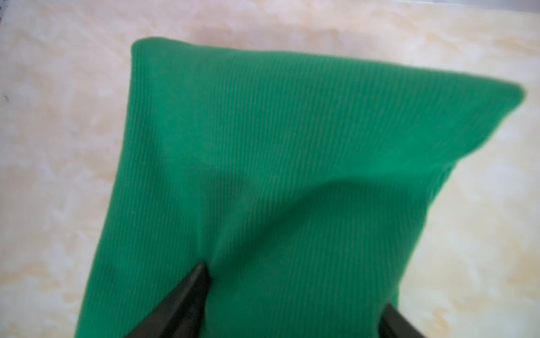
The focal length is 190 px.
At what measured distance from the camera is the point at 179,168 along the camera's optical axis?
3.72 inches

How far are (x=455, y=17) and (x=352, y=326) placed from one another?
16.0cm

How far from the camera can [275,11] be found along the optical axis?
0.12 metres

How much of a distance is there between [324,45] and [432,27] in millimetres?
62

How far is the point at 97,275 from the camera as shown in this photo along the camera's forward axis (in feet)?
0.32

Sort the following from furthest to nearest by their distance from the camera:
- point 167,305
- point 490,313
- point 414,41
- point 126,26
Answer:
point 126,26 → point 414,41 → point 490,313 → point 167,305

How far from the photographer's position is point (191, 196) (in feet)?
0.31

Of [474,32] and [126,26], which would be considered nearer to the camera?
[474,32]

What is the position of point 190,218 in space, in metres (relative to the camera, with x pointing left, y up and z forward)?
(0.042, -0.024, 0.095)

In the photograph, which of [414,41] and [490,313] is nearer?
[490,313]

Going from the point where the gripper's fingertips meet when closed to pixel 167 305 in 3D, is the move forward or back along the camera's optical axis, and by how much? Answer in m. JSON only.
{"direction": "back", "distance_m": 0.028}

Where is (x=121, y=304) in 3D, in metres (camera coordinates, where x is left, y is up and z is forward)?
(0.076, -0.064, 0.094)

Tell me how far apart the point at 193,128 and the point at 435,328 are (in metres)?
0.15

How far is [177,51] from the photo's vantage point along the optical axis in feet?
0.29

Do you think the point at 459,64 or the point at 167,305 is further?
the point at 459,64

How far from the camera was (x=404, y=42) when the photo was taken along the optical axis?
0.11 m

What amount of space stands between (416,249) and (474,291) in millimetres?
30

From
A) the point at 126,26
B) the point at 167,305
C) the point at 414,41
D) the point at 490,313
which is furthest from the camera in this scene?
the point at 126,26

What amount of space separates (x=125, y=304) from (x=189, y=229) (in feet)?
0.15

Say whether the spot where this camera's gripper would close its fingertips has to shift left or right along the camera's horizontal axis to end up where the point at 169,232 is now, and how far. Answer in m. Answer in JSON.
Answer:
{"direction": "left", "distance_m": 0.052}

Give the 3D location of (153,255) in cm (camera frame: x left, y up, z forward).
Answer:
(6.1, -4.2, 9.5)

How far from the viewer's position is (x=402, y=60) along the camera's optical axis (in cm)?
11.0

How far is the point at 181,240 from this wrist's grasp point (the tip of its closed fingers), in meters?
0.05

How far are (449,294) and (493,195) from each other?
5.1 cm

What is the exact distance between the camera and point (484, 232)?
0.307 feet

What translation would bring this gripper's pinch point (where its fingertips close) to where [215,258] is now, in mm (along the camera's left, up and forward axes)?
(26, 12, -8)

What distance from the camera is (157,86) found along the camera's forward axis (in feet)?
0.30
